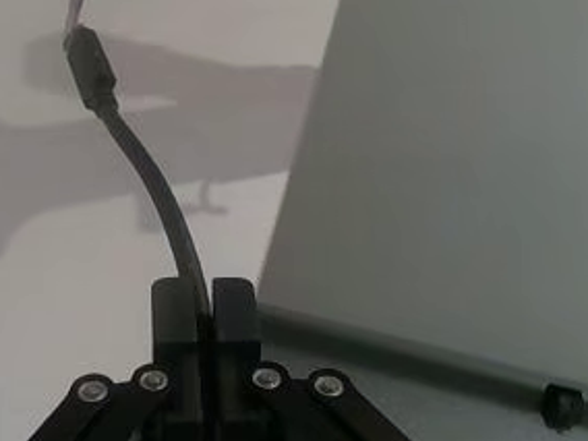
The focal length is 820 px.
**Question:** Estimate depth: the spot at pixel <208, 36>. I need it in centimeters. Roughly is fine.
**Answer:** 47 centimeters

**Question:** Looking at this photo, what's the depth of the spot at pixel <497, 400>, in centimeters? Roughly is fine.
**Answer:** 112 centimeters

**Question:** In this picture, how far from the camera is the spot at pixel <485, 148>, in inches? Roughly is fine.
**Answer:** 35 inches

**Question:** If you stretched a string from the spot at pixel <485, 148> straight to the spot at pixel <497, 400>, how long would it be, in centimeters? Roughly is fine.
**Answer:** 40 centimeters

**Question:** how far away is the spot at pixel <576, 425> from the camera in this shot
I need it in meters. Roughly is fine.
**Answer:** 1.12 meters

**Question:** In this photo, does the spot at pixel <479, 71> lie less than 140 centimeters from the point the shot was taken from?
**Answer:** yes

